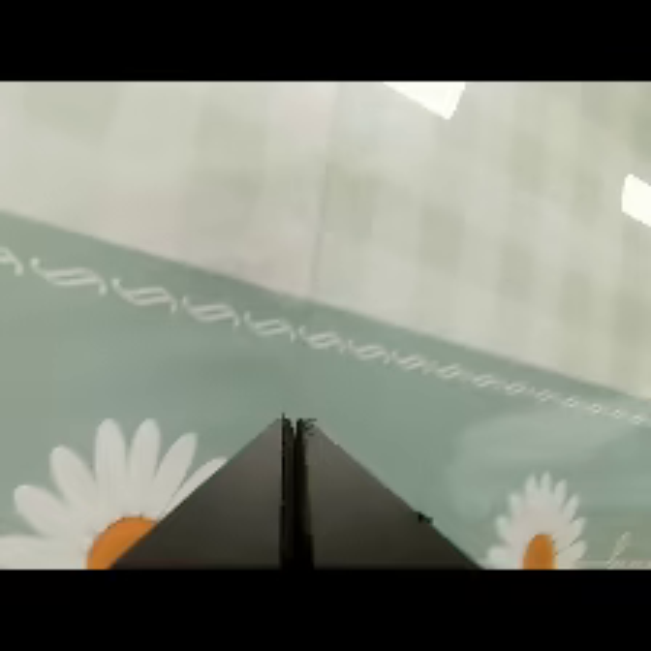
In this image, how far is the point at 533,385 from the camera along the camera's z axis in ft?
1.597

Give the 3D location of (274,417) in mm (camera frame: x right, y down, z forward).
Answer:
(-15, 40, 352)

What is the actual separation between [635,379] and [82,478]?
0.462 m

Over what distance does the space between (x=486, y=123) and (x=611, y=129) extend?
160 millimetres

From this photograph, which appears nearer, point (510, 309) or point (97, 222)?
point (97, 222)

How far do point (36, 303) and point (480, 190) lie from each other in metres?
0.297

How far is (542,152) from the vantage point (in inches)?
19.73

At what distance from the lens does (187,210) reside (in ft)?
1.066

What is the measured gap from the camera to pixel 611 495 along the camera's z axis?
1.777 feet

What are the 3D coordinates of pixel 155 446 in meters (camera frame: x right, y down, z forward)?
(-0.066, 0.049, 0.310)

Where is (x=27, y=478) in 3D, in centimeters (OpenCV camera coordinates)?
(-10.9, 5.6, 27.5)

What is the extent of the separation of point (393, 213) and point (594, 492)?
0.916 ft

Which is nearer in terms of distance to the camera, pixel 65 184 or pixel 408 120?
pixel 65 184

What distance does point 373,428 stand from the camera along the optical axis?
1.290 ft

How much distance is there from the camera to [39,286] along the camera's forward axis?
11.11 inches

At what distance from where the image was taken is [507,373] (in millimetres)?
470

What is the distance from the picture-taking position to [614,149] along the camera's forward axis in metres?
0.562

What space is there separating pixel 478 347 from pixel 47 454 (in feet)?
0.915

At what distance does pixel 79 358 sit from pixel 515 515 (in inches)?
12.36

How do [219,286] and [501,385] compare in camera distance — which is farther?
[501,385]

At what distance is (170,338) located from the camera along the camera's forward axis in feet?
1.042
